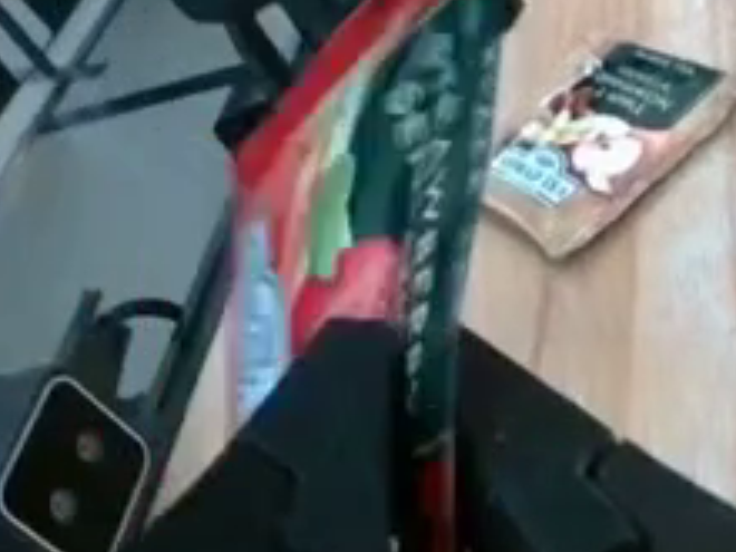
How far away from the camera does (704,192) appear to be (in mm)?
299

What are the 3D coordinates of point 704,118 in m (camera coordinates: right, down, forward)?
(0.094, -0.045, 0.313)

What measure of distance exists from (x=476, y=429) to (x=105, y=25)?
2.830 meters

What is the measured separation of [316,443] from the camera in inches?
3.05

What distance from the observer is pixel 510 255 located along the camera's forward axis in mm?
318

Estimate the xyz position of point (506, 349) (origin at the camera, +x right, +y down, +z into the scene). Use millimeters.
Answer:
(36, 19, 295)

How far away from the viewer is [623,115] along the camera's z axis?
326 mm

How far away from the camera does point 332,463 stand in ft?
0.245

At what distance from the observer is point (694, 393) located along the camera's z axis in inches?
10.28

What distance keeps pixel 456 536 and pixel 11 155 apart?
2.599m

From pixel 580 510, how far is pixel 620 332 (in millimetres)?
218

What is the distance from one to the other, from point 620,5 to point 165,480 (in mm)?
213

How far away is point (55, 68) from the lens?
2678mm

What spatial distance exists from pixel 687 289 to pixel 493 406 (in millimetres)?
207

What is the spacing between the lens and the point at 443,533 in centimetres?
8.7

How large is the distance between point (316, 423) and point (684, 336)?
207mm

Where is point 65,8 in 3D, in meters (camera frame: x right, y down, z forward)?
(-0.782, -0.689, 2.720)

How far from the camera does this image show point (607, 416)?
0.881ft
